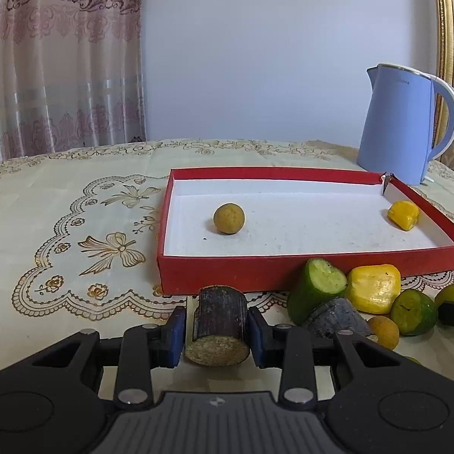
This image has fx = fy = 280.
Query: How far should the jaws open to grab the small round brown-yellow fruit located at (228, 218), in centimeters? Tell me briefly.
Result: Just about 2.9 cm.
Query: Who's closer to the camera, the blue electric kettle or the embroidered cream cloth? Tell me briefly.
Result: The embroidered cream cloth, by the look of it.
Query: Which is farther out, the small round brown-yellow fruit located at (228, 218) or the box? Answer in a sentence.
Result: The box is the more distant one.
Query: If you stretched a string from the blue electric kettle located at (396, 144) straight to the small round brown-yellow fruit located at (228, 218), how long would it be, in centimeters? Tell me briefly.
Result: Approximately 40.4 cm.
